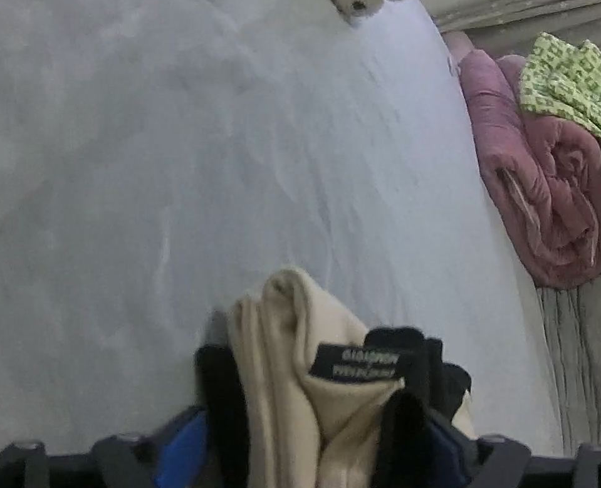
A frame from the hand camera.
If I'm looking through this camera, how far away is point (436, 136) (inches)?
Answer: 27.3 inches
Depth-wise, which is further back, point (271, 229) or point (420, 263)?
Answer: point (420, 263)
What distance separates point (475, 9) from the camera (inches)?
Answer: 82.8 inches
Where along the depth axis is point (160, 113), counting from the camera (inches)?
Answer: 7.8 inches
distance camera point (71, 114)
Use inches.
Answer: 6.1 inches
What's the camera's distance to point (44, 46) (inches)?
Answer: 5.9 inches
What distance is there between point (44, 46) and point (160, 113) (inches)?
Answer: 2.5 inches
